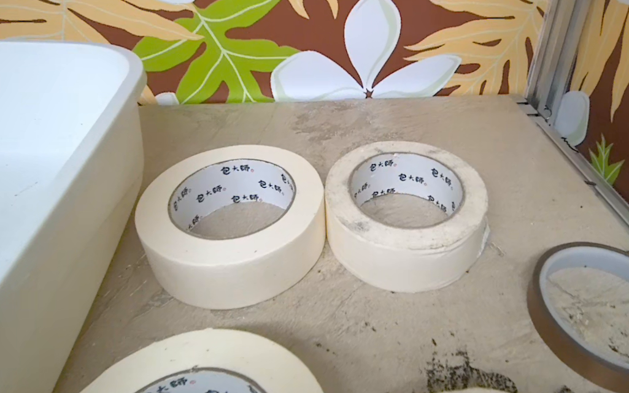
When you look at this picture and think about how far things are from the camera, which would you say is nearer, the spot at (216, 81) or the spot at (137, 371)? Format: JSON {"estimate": "spot at (137, 371)"}
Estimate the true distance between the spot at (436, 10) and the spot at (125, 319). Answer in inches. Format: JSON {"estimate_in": 16.2}
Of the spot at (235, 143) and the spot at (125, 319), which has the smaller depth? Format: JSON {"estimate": "spot at (125, 319)"}
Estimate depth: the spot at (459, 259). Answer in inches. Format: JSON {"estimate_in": 9.9}
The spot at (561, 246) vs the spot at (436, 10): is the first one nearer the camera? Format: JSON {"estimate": true}
